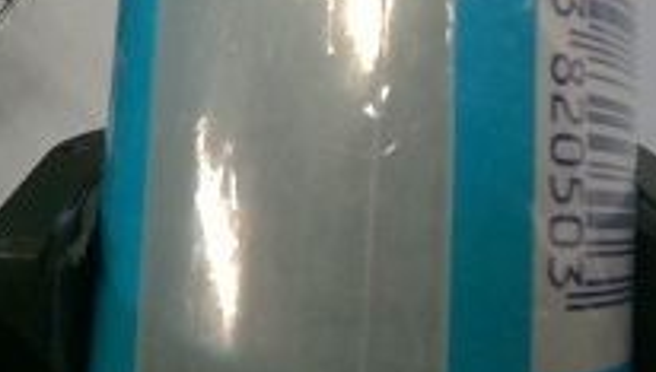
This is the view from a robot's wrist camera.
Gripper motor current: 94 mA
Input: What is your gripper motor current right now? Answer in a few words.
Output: 94 mA
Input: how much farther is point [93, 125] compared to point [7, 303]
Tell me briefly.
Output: 18.8 cm.
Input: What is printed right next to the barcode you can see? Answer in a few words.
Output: A row of digits
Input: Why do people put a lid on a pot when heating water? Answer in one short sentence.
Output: A lid traps heat so the water boils faster.
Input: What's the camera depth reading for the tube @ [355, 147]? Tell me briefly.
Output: I'd estimate 5.8 cm.
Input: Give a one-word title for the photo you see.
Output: Packaging
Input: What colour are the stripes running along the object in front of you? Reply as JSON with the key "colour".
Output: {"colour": "blue"}
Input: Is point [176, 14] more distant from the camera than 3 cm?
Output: Yes.
